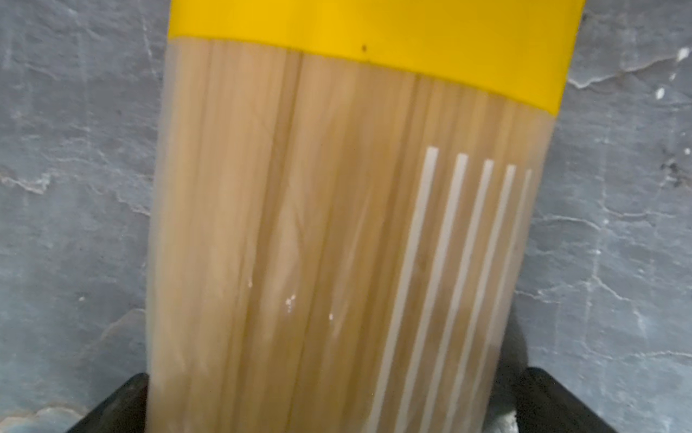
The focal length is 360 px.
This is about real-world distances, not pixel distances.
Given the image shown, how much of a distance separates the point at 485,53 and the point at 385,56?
0.018m

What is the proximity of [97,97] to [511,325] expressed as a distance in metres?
0.114

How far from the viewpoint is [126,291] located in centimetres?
9.2

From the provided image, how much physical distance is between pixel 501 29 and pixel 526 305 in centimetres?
6.2

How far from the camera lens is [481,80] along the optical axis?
0.063m

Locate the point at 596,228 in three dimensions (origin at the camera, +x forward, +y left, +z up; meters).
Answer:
(0.090, -0.061, -0.002)

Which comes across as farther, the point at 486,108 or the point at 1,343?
the point at 1,343

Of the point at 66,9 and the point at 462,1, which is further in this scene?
the point at 66,9

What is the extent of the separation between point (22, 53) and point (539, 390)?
5.65 inches

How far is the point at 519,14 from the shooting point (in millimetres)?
63

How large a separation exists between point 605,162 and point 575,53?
0.025 metres

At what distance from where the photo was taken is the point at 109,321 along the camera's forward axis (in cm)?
9.3

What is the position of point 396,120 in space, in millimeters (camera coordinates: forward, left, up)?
(61, -8, 15)

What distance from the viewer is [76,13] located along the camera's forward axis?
8.1cm

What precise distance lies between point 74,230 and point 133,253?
1.5 centimetres

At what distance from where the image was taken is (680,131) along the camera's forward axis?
87 mm

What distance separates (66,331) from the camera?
94 millimetres

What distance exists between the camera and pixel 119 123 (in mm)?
85

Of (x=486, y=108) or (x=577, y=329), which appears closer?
(x=486, y=108)

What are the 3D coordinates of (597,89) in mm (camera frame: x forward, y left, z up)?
(85, -58, 28)

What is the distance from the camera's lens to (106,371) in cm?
9.6
